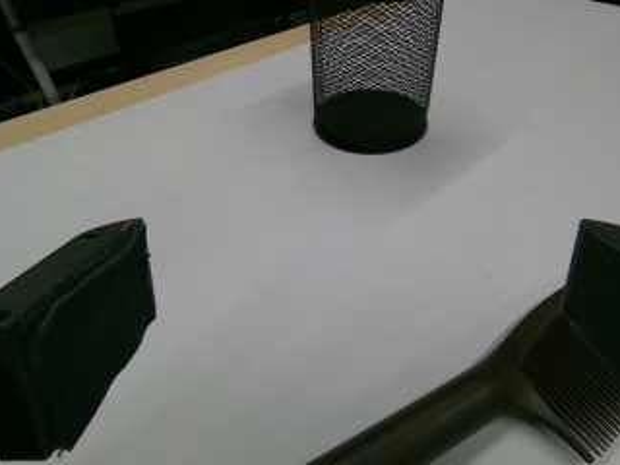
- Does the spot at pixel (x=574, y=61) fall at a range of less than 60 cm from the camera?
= yes
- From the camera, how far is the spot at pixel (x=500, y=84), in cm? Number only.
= 34.6
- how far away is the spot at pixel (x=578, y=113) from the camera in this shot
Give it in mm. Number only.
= 305
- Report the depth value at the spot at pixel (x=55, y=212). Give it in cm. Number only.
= 24.8
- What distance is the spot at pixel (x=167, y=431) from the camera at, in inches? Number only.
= 6.0
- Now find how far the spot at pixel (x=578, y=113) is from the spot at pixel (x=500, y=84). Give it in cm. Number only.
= 6.8
